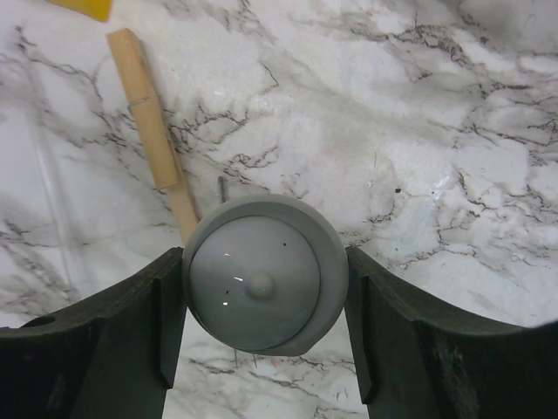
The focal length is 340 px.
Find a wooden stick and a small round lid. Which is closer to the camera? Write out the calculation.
Wooden stick: pixel (128, 56), depth ≈ 18.4 cm
Small round lid: pixel (255, 271), depth ≈ 11.7 cm
Comparison: 11.7 < 18.4
Answer: small round lid
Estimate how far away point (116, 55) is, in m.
0.184
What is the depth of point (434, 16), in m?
0.186
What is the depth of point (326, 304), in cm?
12.0
